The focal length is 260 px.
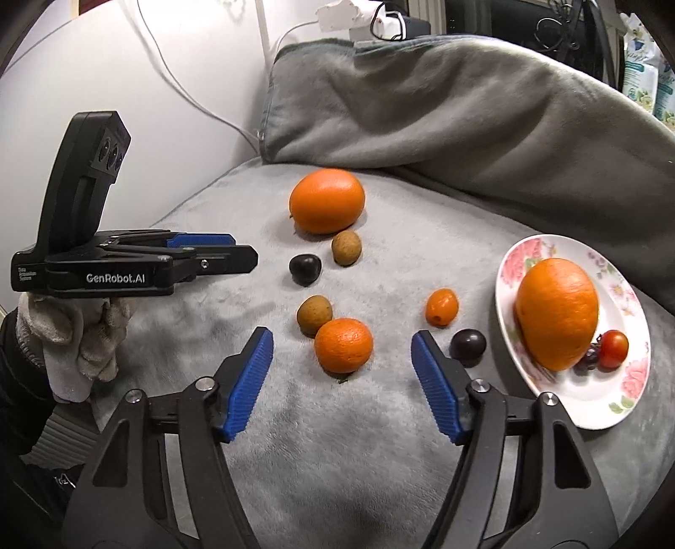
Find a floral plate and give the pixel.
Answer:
(608, 397)

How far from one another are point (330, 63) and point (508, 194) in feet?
0.93

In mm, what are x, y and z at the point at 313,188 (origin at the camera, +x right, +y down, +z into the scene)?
(-25, -73, 233)

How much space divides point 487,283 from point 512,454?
14.2cm

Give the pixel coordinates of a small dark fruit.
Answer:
[589,359]

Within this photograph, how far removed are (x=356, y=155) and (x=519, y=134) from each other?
0.21 meters

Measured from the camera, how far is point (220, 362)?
169 mm

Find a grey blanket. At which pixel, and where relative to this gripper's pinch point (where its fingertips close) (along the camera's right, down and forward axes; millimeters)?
[337, 443], offset (-2, 66, -3)

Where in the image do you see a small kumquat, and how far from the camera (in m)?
(441,307), 0.170 m

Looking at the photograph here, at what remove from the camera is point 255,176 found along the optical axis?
0.38 meters

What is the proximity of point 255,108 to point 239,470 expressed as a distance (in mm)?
503

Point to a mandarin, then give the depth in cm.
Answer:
(344, 344), 14.6 cm

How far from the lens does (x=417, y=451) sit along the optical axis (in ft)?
0.38

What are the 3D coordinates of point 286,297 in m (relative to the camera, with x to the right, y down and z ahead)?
(-0.044, 0.026, 0.210)

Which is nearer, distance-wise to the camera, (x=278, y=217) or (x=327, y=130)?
(x=278, y=217)

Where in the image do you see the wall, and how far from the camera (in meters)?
(177,85), 0.258 meters

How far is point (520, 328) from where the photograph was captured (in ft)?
0.47

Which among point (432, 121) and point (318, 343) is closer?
point (318, 343)

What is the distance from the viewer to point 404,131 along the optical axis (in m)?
0.28

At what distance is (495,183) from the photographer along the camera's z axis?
24.3cm

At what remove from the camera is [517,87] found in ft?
0.53

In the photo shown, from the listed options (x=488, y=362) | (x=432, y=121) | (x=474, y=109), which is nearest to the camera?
(x=488, y=362)

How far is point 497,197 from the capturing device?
0.26 m
